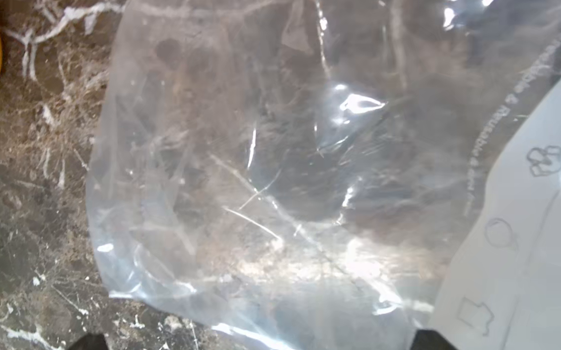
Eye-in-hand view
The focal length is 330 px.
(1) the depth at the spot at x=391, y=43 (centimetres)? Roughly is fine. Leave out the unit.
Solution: 14
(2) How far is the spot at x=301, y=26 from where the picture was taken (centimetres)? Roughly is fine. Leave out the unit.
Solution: 15
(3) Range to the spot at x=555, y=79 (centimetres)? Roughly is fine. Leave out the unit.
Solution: 13
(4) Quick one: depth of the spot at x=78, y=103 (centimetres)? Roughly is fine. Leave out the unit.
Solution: 21
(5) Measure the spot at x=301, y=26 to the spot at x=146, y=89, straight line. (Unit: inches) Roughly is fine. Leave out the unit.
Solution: 4
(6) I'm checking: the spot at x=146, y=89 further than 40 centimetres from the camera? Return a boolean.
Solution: False
